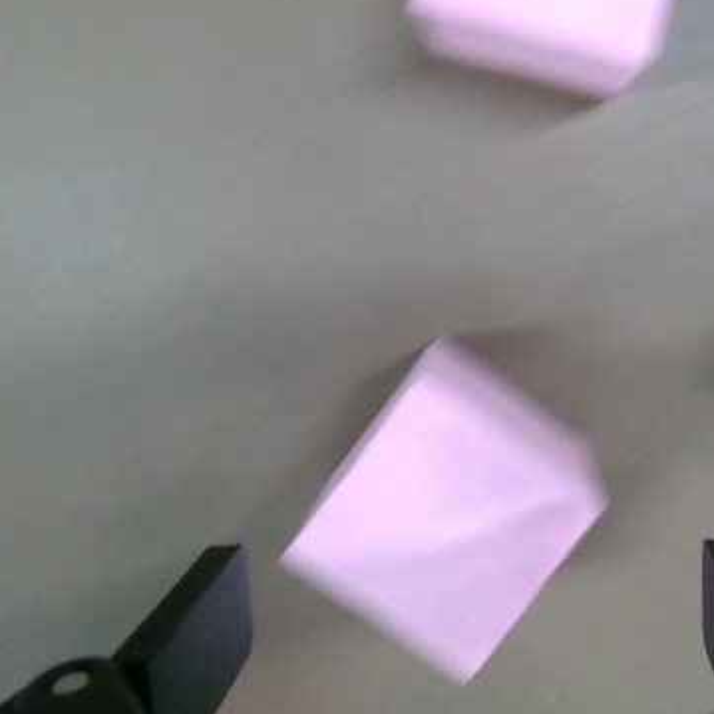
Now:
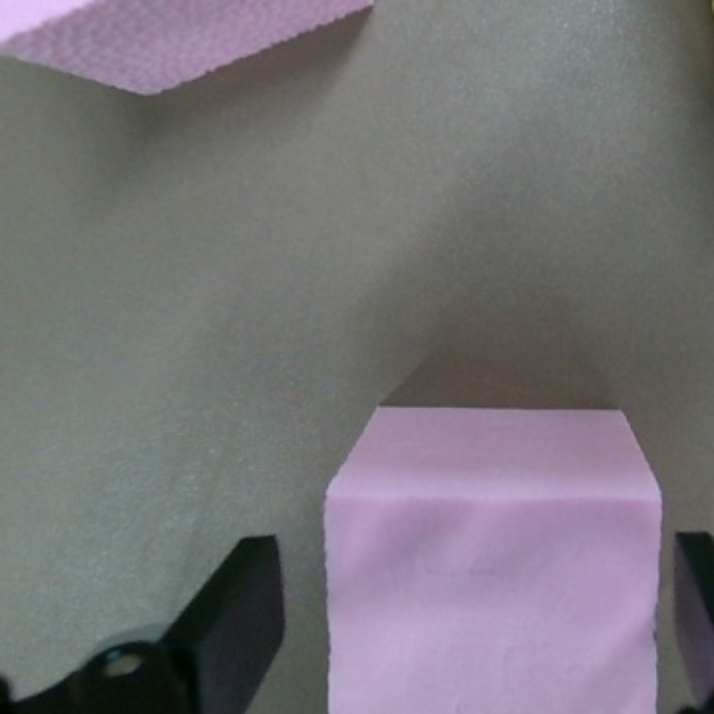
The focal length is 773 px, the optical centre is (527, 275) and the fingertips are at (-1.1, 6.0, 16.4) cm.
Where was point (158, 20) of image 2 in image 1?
[502, 40]
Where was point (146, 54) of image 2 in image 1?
[466, 46]
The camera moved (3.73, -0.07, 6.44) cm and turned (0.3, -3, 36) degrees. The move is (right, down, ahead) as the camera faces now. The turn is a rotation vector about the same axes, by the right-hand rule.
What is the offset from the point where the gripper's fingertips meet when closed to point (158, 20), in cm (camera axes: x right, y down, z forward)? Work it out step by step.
Match in image 1: (502, 40)
Lens distortion: small
Without the rotation = (502, 40) rotated by (-0.3, 3, -36) degrees = (409, 92)
Shift in x = 409 - 158 = 251 px
Pixels from centre = 409 - 527 = -118 px
Depth = (focal length * move right - pixels from centre * move ahead) / shift = (773 * 3.73 - (-118) * 6.44) / 251 = (2883.29 - (-759.92)) / 251 = 3643.21 / 251 = 14.5 cm
Right of the camera = (x - centre x) * depth / focal length = (158 - 527) * 14.5 / 773 = -6.9 cm
Down from the camera = (y - centre y) * depth / focal length = (20 - 275) * 14.5 / 773 = -4.8 cm
From the fingertips = (right, down, depth) - fingertips = (-6.9, -4.8, 14.5) - (-1.1, 6.0, 16.4) = (-5.8, -10.8, -1.9) cm
Between the fingers? no
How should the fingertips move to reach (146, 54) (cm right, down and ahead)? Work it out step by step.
Match in image 1: (466, 46)
Lens distortion: small
Without the rotation = (466, 46) rotated by (-0.3, 3, -36) degrees = (384, 118)
Shift in x = 384 - 146 = 238 px
Pixels from centre = 384 - 527 = -143 px
Depth = (focal length * move right - pixels from centre * move ahead) / shift = (773 * 3.73 - (-143) * 6.44) / 238 = (2883.29 - (-920.92)) / 238 = 3804.21 / 238 = 16.0 cm
Right of the camera = (x - centre x) * depth / focal length = (146 - 527) * 16.0 / 773 = -7.9 cm
Down from the camera = (y - centre y) * depth / focal length = (54 - 275) * 16.0 / 773 = -4.6 cm
From the fingertips = (right, down, depth) - fingertips = (-7.9, -4.6, 16.0) - (-1.1, 6.0, 16.4) = (-6.8, -10.6, -0.4) cm
Between the fingers? no
